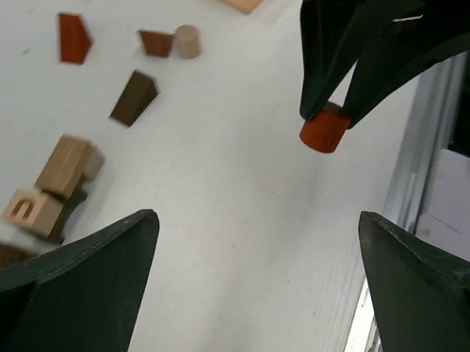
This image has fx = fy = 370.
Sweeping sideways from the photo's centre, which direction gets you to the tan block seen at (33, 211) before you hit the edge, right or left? Left.
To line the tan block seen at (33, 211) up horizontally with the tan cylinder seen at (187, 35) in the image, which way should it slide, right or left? Right.
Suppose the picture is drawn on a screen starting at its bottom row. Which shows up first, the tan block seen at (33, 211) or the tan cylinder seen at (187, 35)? The tan block.
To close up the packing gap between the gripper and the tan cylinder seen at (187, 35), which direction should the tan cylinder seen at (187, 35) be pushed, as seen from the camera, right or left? Right.
